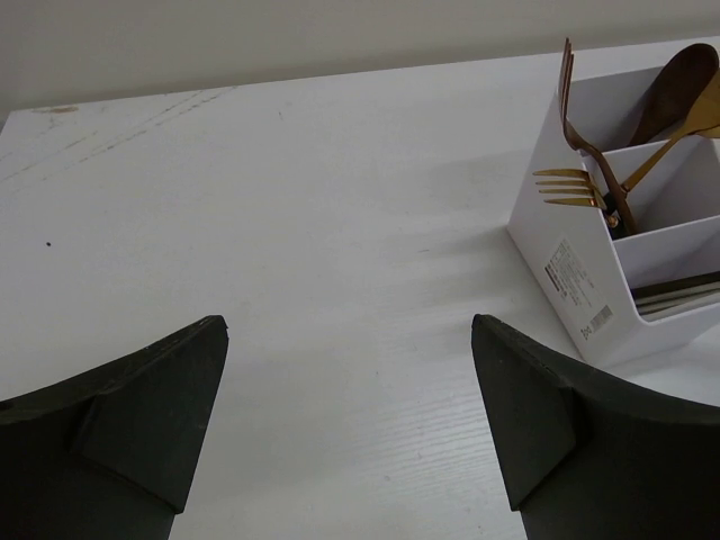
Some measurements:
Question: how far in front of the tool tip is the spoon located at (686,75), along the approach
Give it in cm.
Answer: 19.1 cm

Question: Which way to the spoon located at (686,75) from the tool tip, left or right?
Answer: right

